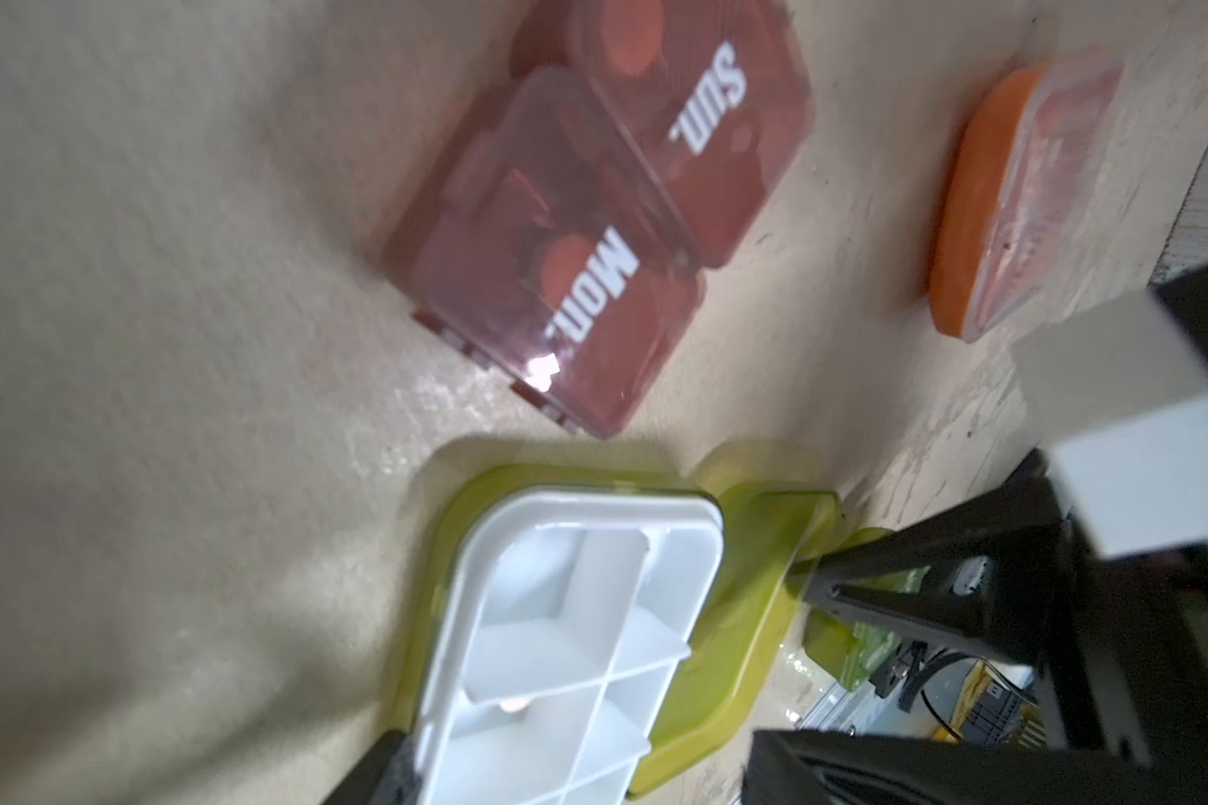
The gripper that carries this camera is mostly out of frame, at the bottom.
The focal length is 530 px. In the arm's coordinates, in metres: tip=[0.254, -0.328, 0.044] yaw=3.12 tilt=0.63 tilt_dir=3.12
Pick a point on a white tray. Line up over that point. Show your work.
White tray: at (580, 573)
Going straight down, the gripper lands at: (511, 658)
Gap right in the picture ≈ 0.014 m
Gap up in the picture ≈ 0.019 m
Picture right, in the arm's axes = (cos(yaw), sin(yaw)) = (cos(3.12), sin(3.12)) = (-1.000, 0.022)
Picture up, in the arm's axes = (-sin(yaw), cos(yaw)) = (-0.022, -1.000)
Move = gap right · picture right + gap up · picture up = 0.014 · (-1.000, 0.022) + 0.019 · (-0.022, -1.000) = (-0.014, -0.019) m
Target = tip + move = (0.254, -0.328) + (-0.014, -0.019) = (0.240, -0.347) m
Length of the move = √((-0.014)² + (-0.019)²) = 0.024 m
Lined up before the move (within 0.02 m)? 0.024 ≥ 0.02, so no
